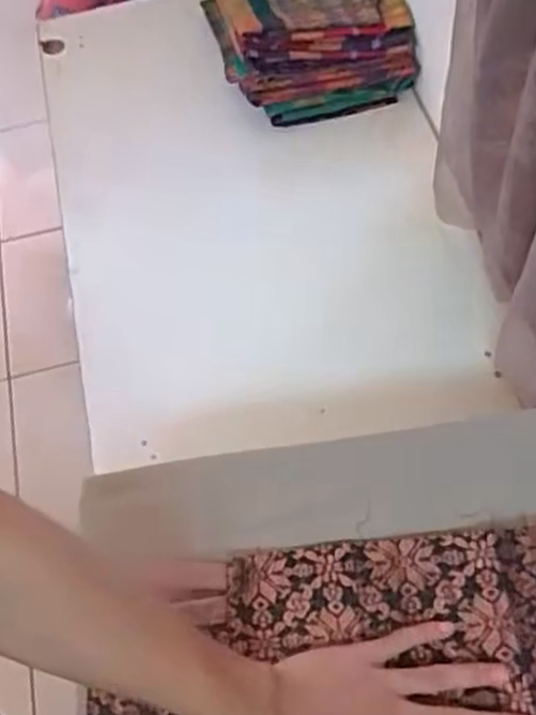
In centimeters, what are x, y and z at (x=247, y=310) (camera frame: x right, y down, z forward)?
(-2.8, -6.6, 104.9)

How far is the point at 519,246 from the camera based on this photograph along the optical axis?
70.8cm

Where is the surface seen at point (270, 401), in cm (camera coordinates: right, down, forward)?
(0.3, 5.2, 87.0)

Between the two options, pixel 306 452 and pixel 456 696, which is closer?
pixel 456 696

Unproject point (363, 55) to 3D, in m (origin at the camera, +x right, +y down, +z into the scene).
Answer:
(0.129, -0.408, 1.000)

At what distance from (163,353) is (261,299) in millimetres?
159

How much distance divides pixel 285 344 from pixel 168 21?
59.9 centimetres

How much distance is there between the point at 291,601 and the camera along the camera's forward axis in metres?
0.575

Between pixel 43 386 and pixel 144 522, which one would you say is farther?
pixel 43 386

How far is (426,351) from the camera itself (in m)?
0.975

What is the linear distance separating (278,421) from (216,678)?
15.62 inches

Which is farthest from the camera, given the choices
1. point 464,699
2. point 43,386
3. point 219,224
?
point 43,386

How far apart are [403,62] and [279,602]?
0.752 m

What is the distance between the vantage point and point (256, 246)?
1.061m

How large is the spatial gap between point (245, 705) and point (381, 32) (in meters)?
0.848

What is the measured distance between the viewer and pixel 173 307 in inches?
42.49

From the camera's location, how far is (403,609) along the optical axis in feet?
1.864

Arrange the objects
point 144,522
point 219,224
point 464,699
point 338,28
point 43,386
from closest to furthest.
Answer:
point 464,699 → point 144,522 → point 338,28 → point 219,224 → point 43,386

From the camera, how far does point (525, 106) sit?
1.980ft

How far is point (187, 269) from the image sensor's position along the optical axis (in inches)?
42.90

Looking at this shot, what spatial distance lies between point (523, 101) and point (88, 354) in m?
0.671

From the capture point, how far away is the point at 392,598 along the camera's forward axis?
1.873 ft

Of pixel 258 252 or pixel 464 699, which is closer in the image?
pixel 464 699
